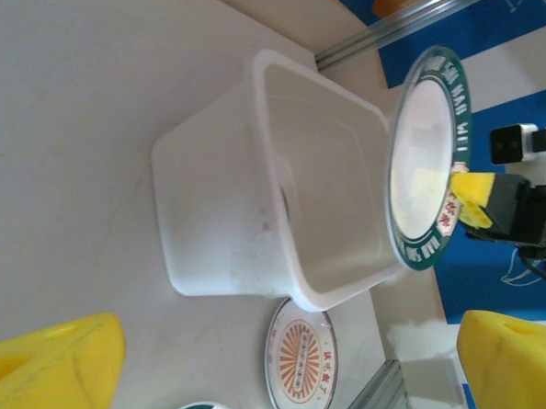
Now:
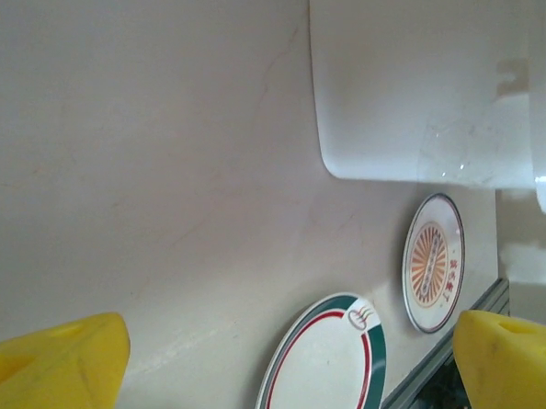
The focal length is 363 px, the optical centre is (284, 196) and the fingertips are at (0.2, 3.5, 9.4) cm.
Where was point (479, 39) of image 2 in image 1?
[246, 193]
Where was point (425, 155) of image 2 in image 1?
[233, 274]
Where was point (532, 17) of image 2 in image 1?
[264, 183]
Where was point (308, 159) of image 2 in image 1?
[156, 283]
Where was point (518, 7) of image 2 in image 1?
[259, 175]
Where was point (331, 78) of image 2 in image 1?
[169, 215]
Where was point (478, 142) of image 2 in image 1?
[260, 263]
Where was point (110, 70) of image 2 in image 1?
out of view
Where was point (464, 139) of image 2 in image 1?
[252, 261]
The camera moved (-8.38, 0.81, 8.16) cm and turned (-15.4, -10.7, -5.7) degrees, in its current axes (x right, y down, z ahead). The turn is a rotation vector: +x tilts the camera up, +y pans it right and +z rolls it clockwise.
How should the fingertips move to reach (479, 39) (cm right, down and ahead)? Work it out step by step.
In image 1: (246, 193)
Lens distortion: small
With the camera's turn undone = (246, 193) rotated by (15.4, 10.7, 5.7) degrees = (320, 92)
Parallax in x = 320 - 479 = -159 px
Pixels from centre = 320 - 284 = 36 px
Depth = (focal length * move right - pixels from centre * move ahead) / parallax = (363 * (-8.38) - 36 * 8.16) / (-159) = (-3041.94 - 293.76) / (-159) = -3335.7 / (-159) = 21.0 cm
Right of the camera: about 11.5 cm
Down from the camera: about -9.1 cm
From the fingertips = (right, down, depth) - fingertips = (11.5, -9.1, 21.0) - (0.2, 3.5, 9.4) = (11.3, -12.6, 11.6) cm
If I closed now, would that point be between the fingertips? no
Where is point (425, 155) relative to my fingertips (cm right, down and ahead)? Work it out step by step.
In image 1: (233, 274)
Lens distortion: small
With the camera's turn undone = (233, 274) rotated by (15.4, 10.7, 5.7) degrees = (299, 173)
Parallax in x = 299 - 425 = -126 px
Pixels from centre = 299 - 284 = 15 px
Depth = (focal length * move right - pixels from centre * move ahead) / parallax = (363 * (-8.38) - 15 * 8.16) / (-126) = (-3041.94 - 122.4) / (-126) = -3164.34 / (-126) = 25.1 cm
Right of the camera = (x - centre x) * depth / focal length = (425 - 284) * 25.1 / 363 = 9.7 cm
Down from the camera = (y - centre y) * depth / focal length = (155 - 196) * 25.1 / 363 = -2.8 cm
From the fingertips = (right, down, depth) - fingertips = (9.7, -2.8, 25.1) - (0.2, 3.5, 9.4) = (9.5, -6.3, 15.7) cm
If I closed now, would that point be between the fingertips? no
